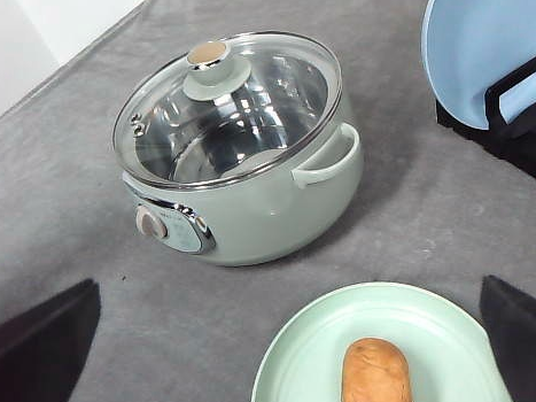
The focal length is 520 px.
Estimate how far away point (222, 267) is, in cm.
55.1
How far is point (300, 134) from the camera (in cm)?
61.2
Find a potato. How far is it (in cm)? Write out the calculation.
Location: (379, 396)
Endpoints: (341, 392), (411, 392)
Span in pixels = 411 - 341 = 70 px
Physical span ≈ 5.1 cm
Distance from the camera = focal length * physical span / span in pixels = 520 * 5.1 / 70 = 37.9 cm
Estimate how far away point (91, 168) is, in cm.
73.3
